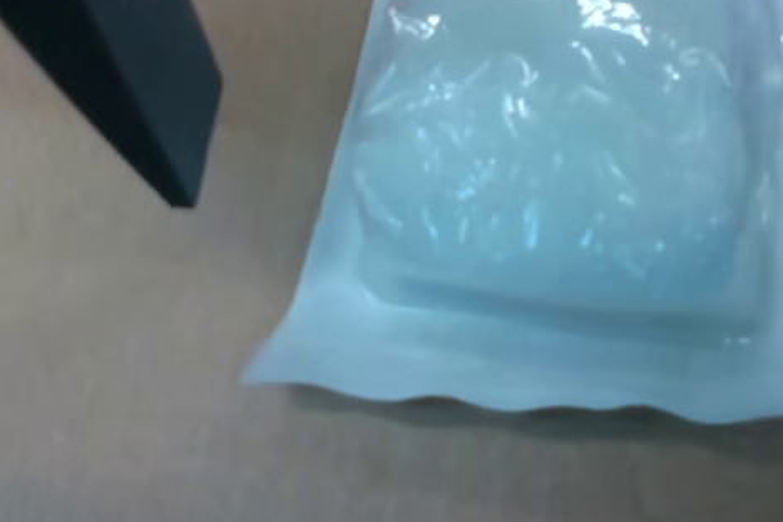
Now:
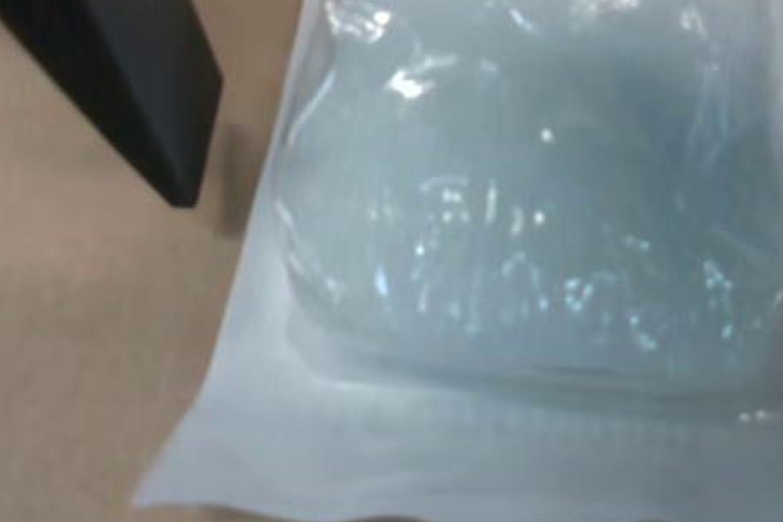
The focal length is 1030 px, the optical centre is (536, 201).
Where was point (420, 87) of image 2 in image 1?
[462, 75]
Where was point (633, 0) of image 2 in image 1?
[629, 9]
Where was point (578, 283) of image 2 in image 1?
[582, 224]
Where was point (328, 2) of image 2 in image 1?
[391, 8]
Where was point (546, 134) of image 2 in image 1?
[558, 110]
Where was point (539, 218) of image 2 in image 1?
[552, 174]
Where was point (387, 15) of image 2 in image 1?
[437, 18]
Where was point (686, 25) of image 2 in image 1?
[673, 28]
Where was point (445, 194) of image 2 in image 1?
[481, 157]
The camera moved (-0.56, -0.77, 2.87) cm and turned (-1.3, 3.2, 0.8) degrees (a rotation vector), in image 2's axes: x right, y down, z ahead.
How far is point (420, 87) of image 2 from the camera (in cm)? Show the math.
Same point in image 1: (462, 75)
Lens distortion: small
Corrected for the turn = (462, 75) rotated by (1.3, -3.2, -0.8) degrees = (402, 52)
Parallax in y = 52 − 87 = -35 px
Pixels from centre = 52 − 201 = -149 px
Depth = (focal length × move down − pixels from centre × move ahead) ÷ parallax = (1030 × (-0.77) − (-149) × 2.87) ÷ (-35) = (-793.1 − (-427.63)) ÷ (-35) = -365.47 ÷ (-35) = 10.4 cm
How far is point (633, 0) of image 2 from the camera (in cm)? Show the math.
Same point in image 1: (629, 9)
Lens distortion: small
Corrected for the turn = (629, 9) rotated by (1.3, -3.2, -0.8) degrees = (569, -15)
Parallax in x = 569 − 633 = -64 px
Pixels from centre = 569 − 536 = 33 px
Depth = (focal length × move right − pixels from centre × move ahead) ÷ parallax = (1030 × (-0.56) − 33 × 2.87) ÷ (-64) = (-576.8 − 94.71) ÷ (-64) = -671.51 ÷ (-64) = 10.5 cm
